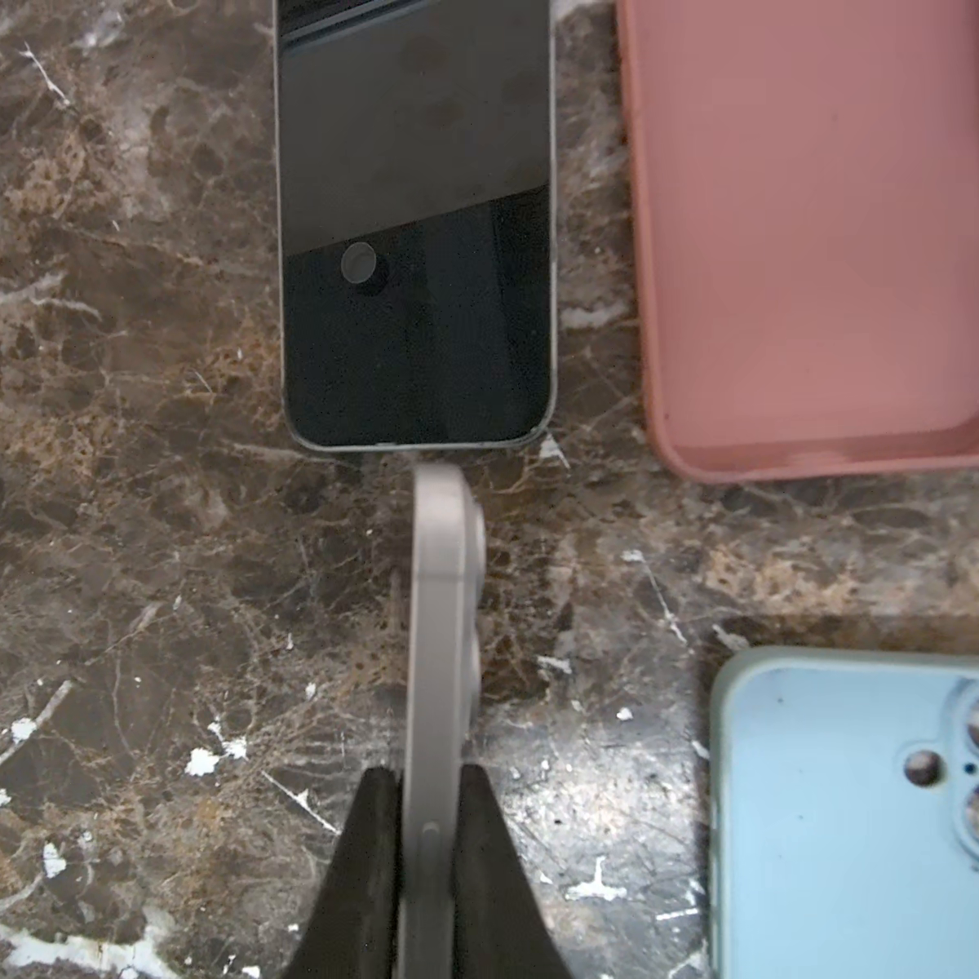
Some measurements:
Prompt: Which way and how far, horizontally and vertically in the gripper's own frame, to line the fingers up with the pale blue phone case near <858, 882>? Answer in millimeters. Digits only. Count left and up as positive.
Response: (-98, -40)

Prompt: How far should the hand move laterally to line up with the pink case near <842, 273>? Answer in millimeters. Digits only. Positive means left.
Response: -94

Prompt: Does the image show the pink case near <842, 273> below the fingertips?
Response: no

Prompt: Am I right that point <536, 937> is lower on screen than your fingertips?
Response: yes

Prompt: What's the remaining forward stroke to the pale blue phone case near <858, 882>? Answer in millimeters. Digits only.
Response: 9

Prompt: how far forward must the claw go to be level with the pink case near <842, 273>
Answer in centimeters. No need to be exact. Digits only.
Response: 7

